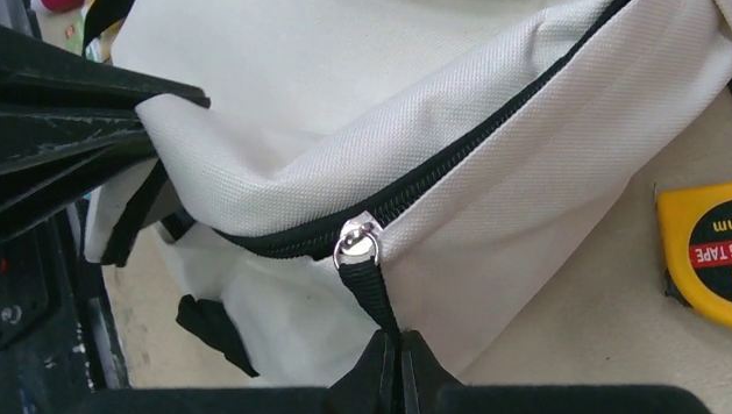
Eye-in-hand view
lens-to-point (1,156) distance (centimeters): 12.3
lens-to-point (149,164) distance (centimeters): 18.6
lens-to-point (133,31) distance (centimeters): 28.1
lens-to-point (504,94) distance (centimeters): 13.3
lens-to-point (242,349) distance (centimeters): 24.9
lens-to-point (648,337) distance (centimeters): 19.8
